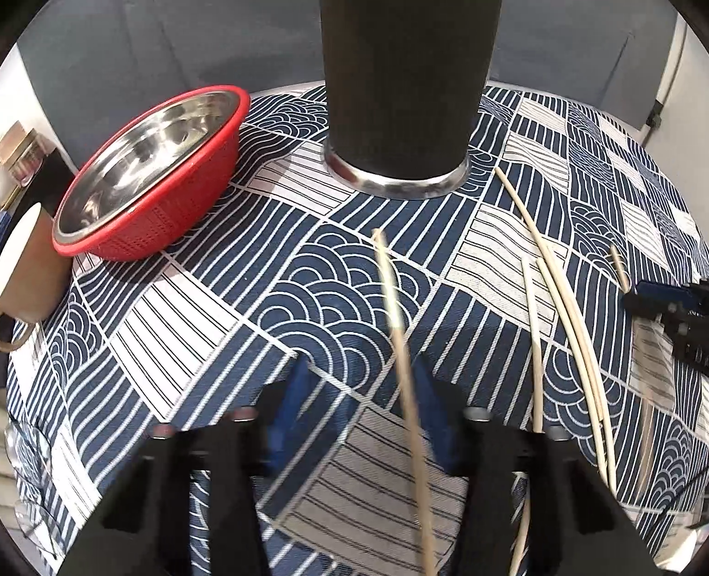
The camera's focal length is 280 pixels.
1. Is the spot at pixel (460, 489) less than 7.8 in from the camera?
Yes.
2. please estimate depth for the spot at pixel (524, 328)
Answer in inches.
5.3
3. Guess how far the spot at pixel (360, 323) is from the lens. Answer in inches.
5.5
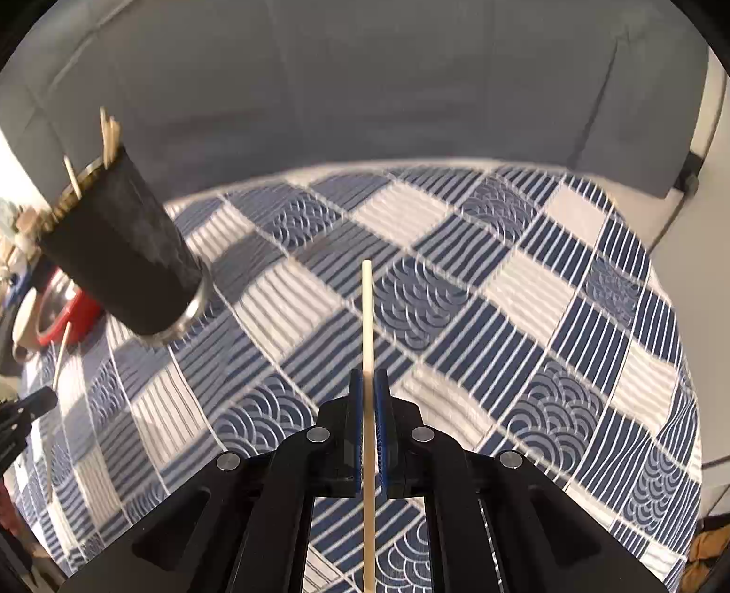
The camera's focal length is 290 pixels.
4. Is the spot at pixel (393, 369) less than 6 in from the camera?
No.
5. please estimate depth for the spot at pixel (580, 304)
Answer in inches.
8.2
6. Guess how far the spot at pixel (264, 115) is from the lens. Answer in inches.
10.3
